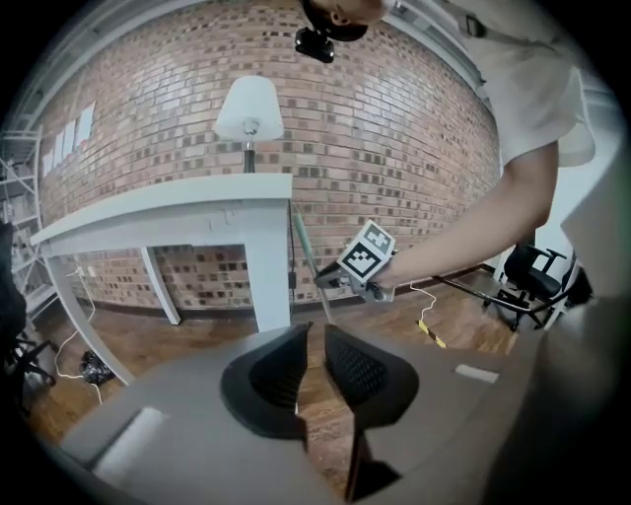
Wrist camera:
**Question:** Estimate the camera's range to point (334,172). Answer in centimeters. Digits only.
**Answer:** 74.3

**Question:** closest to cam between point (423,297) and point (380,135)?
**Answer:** point (380,135)

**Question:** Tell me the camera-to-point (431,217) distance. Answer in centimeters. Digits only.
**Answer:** 109.5

